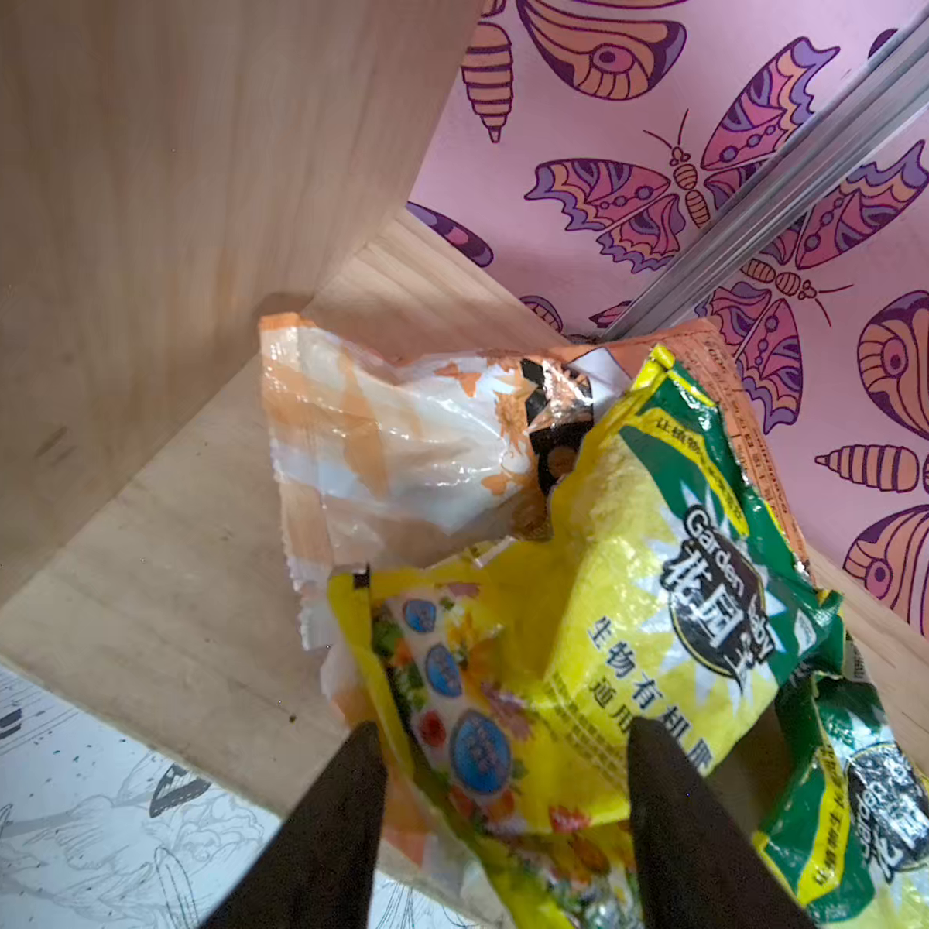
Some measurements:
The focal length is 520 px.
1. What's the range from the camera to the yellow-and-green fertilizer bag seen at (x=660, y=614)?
13.1 cm
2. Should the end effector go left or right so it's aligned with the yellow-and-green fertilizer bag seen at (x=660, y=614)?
right
